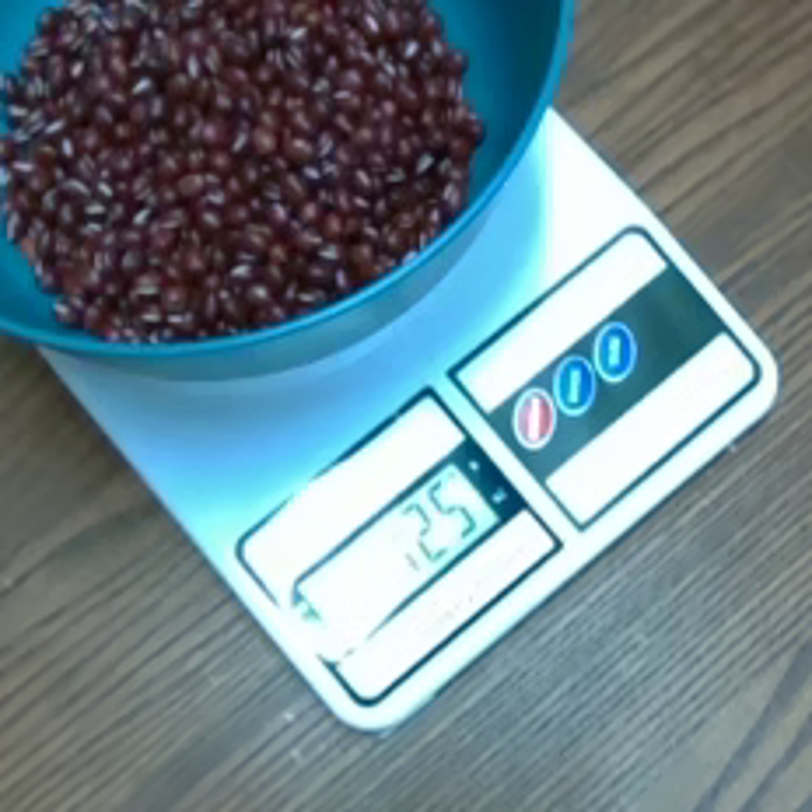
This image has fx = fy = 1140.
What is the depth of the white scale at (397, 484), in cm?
30.9
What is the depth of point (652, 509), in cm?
31.5
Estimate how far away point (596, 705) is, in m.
0.306
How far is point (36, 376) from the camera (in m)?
0.326
